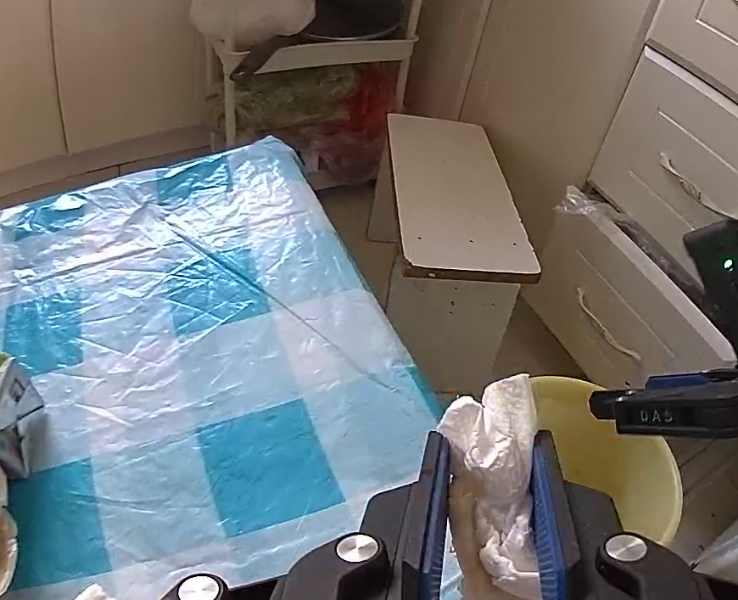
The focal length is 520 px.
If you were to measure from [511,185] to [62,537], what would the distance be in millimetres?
804

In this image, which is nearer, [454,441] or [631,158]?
[454,441]

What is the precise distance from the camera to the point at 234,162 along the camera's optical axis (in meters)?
0.372

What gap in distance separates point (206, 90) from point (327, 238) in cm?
80.8

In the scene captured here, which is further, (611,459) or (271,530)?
(611,459)

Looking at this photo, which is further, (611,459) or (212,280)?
(611,459)

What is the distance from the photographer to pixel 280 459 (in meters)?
0.227

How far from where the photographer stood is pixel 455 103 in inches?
36.38

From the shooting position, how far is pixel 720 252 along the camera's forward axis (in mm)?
188

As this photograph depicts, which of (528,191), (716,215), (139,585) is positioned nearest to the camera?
(139,585)

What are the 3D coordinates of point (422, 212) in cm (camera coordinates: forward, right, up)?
(64.9, 6.6, 11.0)

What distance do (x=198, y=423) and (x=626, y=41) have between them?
0.633 m

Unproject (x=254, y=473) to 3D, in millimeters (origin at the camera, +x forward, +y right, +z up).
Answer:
(221, -54, -75)

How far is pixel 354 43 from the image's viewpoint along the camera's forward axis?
83.8cm

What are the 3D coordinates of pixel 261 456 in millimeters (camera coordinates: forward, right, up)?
(227, -51, -69)

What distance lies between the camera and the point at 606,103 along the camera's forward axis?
0.607 metres

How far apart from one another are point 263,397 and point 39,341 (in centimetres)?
14.1

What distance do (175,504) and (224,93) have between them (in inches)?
32.23

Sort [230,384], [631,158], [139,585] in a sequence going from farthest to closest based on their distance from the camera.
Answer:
[631,158]
[230,384]
[139,585]

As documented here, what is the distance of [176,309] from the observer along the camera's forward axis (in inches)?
11.03

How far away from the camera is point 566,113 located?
68.1 centimetres

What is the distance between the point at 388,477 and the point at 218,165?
0.258m

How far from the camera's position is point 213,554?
0.193 m
